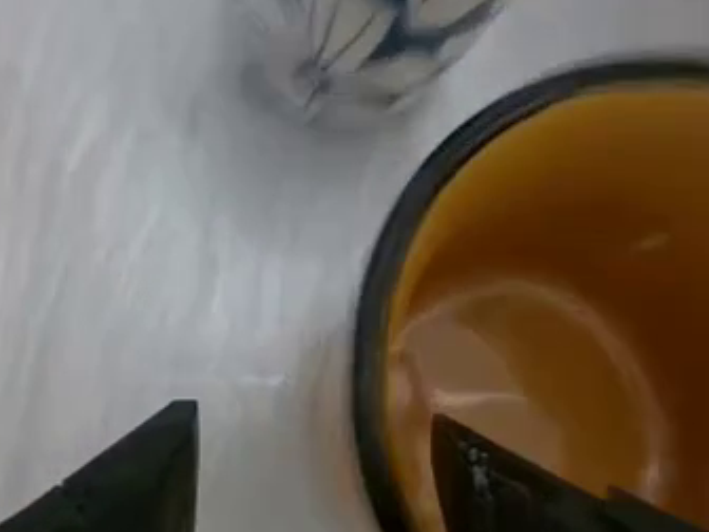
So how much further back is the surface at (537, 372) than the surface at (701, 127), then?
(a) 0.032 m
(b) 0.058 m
(b)
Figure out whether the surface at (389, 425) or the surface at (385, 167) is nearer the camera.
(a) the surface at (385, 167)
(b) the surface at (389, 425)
(b)
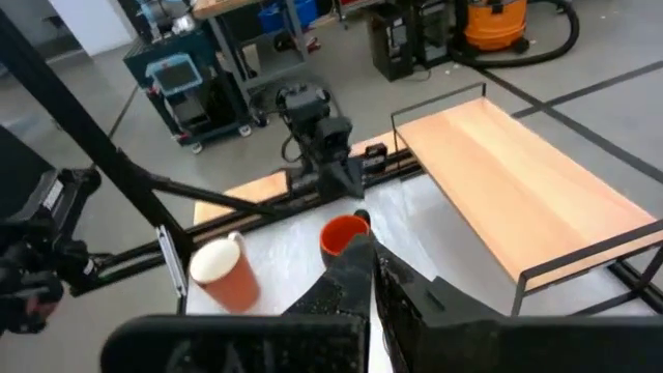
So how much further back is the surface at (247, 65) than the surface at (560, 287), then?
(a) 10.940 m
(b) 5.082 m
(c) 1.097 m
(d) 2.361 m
(d)
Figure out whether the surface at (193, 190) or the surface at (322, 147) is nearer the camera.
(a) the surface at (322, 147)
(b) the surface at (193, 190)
(a)
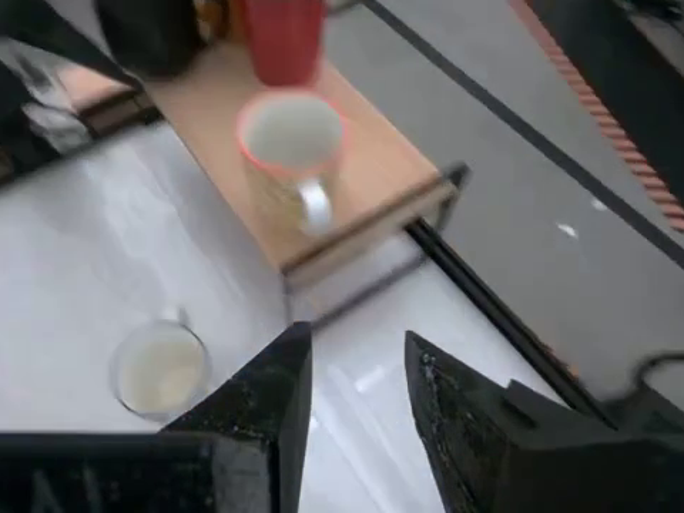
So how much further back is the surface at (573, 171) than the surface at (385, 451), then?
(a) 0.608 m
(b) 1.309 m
(b)
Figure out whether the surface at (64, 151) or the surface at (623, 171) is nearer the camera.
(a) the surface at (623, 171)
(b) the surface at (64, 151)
(b)
